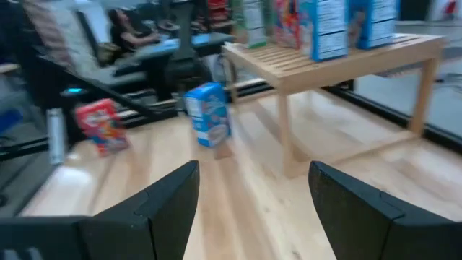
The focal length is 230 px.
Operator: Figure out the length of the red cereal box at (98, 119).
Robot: Around 12.6cm.
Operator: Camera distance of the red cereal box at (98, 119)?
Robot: Around 53.4cm.
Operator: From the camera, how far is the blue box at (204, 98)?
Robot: Around 46.8cm.
